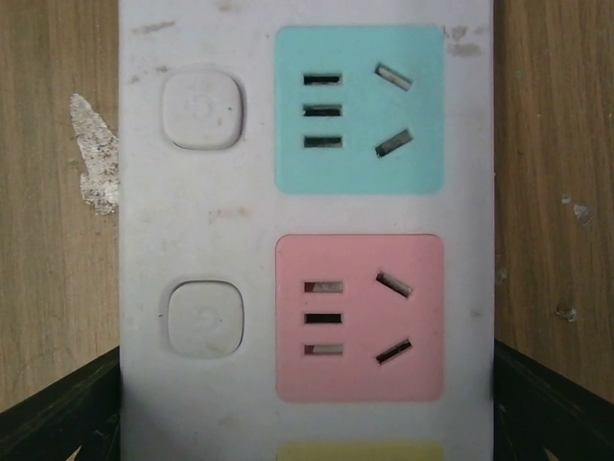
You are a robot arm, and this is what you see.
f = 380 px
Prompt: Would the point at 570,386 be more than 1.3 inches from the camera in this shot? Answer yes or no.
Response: yes

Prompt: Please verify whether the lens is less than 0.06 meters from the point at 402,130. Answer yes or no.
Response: no

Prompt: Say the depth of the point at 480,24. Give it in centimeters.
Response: about 7.5 centimeters

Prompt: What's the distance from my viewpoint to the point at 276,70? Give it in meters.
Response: about 0.074 meters

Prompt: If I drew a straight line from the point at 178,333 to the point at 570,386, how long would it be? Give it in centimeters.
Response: about 7.1 centimeters

